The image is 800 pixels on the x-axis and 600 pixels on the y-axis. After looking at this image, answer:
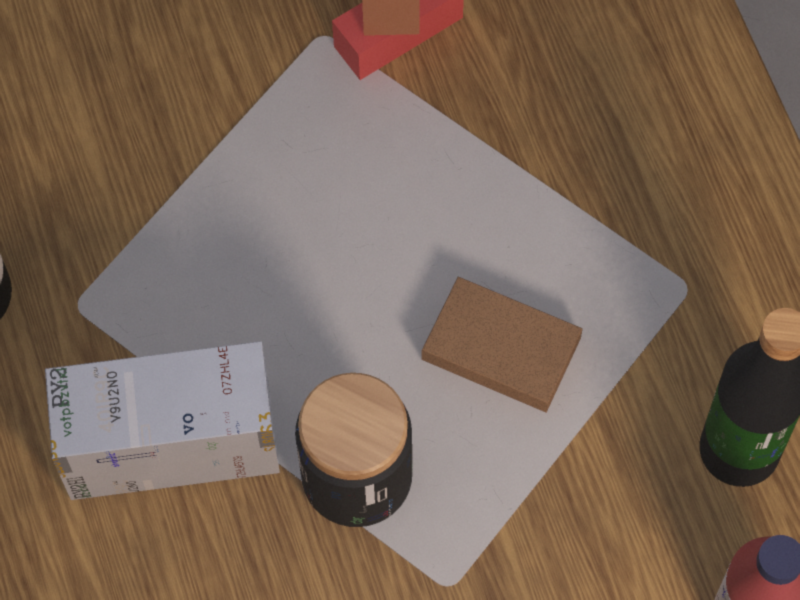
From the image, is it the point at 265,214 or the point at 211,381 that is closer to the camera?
the point at 211,381

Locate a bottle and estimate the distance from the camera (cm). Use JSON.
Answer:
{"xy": [755, 404], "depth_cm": 152.9}

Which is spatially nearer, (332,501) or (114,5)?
(332,501)

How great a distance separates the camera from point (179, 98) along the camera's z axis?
70.68 inches

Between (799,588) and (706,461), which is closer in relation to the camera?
(799,588)

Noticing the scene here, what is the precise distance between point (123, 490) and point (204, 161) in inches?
10.83

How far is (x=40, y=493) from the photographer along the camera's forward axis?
1.669 m

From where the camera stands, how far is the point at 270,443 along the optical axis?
1.610m

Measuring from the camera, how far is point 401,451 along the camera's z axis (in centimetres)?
156.7

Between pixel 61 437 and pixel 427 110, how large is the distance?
0.409 metres

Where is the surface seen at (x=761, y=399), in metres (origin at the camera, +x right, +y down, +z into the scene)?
(0.242, 0.067, 1.523)

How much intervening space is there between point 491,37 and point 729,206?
0.235m

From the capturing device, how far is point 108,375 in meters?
1.601

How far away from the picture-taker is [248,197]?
5.772 feet

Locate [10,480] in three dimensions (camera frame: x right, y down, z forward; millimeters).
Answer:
(-286, 133, 1673)

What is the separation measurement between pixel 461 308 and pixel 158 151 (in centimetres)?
27.6

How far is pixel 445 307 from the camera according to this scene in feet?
5.571

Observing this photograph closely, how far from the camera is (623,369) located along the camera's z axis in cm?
170.1
